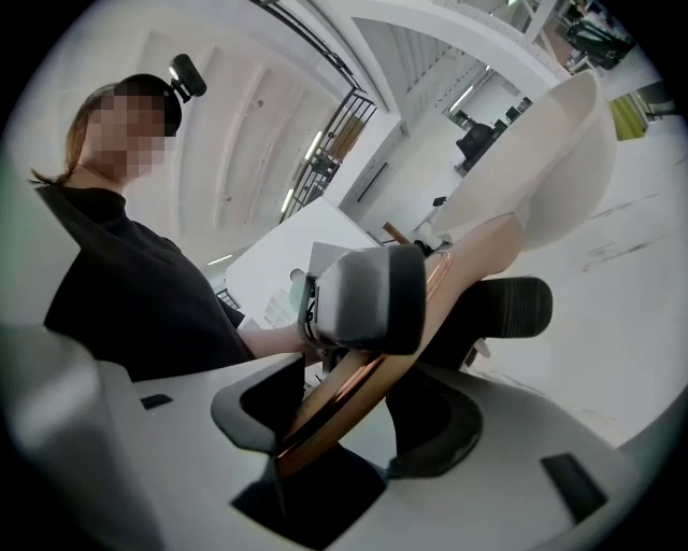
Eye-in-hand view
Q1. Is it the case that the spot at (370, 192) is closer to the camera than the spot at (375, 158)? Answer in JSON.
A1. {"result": false}

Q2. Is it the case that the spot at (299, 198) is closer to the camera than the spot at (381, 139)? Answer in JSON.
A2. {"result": false}

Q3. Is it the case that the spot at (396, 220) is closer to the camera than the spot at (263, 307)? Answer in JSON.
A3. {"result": false}

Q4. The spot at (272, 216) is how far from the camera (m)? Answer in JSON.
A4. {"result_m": 7.51}

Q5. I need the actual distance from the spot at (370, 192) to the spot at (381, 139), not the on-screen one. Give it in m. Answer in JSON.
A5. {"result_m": 1.62}

